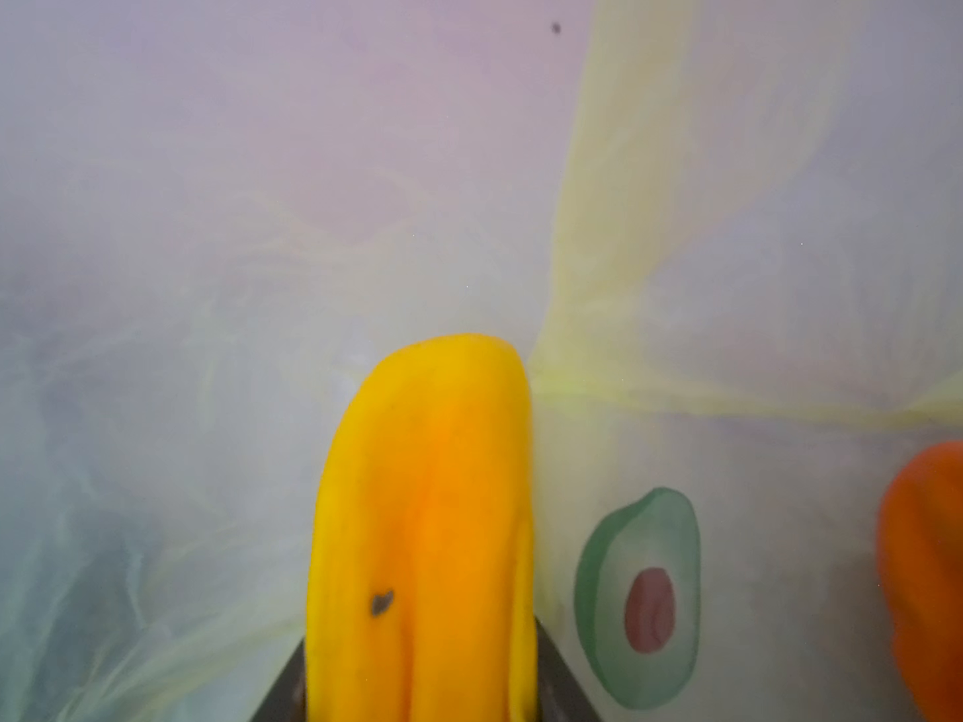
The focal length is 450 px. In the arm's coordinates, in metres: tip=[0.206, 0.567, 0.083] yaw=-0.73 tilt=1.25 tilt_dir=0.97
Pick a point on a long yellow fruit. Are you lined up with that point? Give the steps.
Long yellow fruit: pixel (418, 599)
Where the gripper would land if lowered vertically: (414, 640)
Error right in the image ≈ 0.008 m
Error up in the image ≈ 0.002 m
Image right, in the arm's axes = (cos(yaw), sin(yaw)) = (cos(-0.73), sin(-0.73)) = (0.745, -0.667)
Image up, in the arm's axes = (-sin(yaw), cos(yaw)) = (0.667, 0.745)
Move = error right × image right + error up × image up = 0.008 × (0.745, -0.667) + 0.002 × (0.667, 0.745) = (0.007, -0.004) m
Goal = tip + move = (0.206, 0.567) + (0.007, -0.004) = (0.213, 0.563) m
Length of the move = √(0.007² + (-0.004)²) = 0.008 m
Lined up (within 0.02 m)? 0.008 < 0.02, so yes
